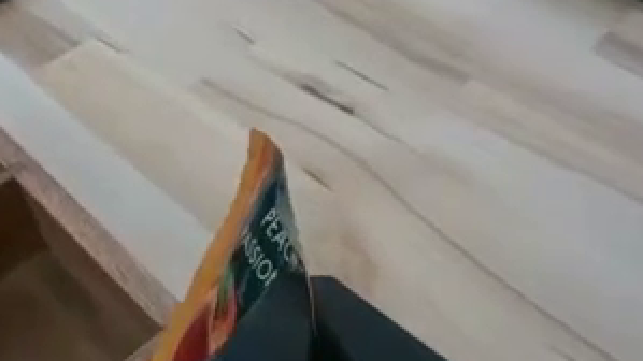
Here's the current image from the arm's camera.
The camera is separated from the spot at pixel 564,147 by 28 cm.
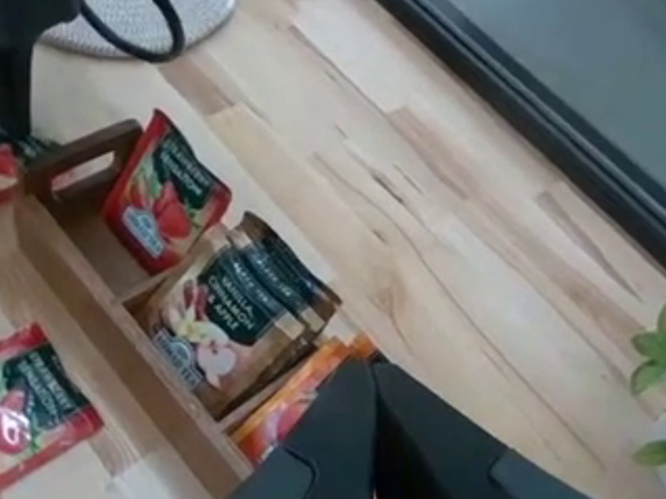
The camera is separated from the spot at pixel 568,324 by 45 cm.
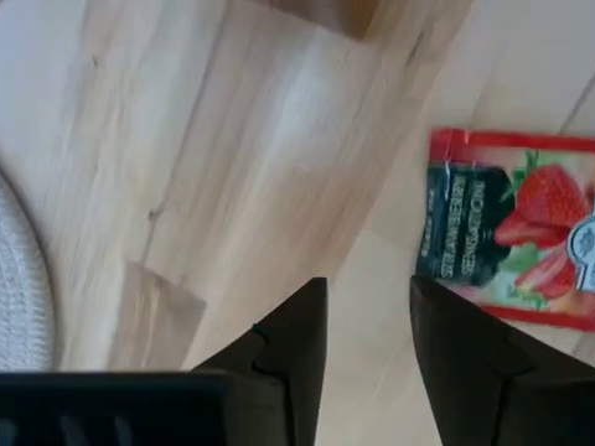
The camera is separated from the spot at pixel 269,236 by 16 cm.
